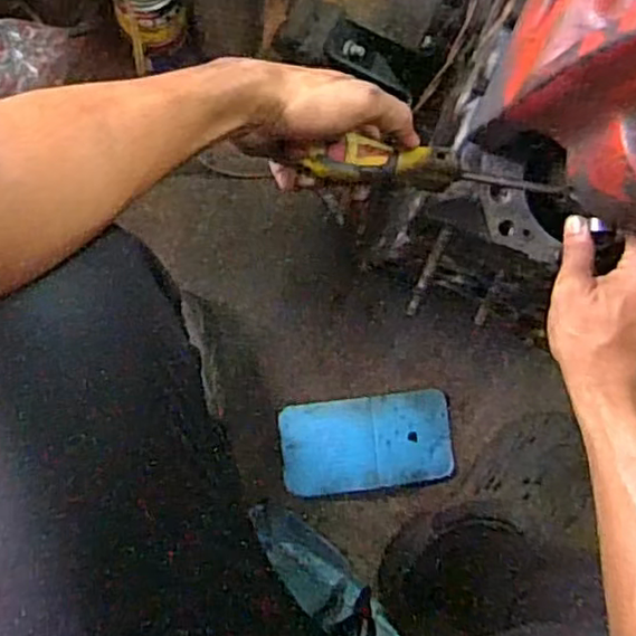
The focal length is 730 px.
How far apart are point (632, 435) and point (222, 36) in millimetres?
557

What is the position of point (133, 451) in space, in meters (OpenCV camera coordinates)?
(-0.111, 0.080, 0.439)

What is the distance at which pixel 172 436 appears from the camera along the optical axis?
1.523 feet

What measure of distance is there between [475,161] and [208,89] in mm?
231

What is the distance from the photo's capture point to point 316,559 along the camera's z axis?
25.96 inches

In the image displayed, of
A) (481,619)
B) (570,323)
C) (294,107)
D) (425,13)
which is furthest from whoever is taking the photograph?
(425,13)

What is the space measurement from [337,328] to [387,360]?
0.217 feet

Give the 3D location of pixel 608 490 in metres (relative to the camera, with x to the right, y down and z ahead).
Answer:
(0.178, 0.105, 0.457)

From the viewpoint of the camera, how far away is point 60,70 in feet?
2.342

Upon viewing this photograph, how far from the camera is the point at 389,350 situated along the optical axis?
0.815m

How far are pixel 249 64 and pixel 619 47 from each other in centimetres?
19.4

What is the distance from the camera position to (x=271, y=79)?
422 millimetres

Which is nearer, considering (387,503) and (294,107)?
(294,107)

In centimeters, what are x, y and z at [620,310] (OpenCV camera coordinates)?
(19.0, -0.5, 46.6)

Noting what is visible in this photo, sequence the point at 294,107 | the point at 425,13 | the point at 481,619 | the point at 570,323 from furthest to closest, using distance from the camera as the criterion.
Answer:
the point at 425,13 > the point at 481,619 > the point at 570,323 > the point at 294,107

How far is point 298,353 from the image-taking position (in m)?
0.812

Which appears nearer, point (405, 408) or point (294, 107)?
point (294, 107)

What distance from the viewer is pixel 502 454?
793 mm

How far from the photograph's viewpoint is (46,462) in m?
0.389

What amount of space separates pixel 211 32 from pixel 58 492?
1.747ft

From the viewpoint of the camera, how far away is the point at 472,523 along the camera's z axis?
0.784 metres

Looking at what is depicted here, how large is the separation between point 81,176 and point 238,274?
1.575 feet

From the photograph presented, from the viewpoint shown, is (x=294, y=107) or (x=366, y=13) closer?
(x=294, y=107)
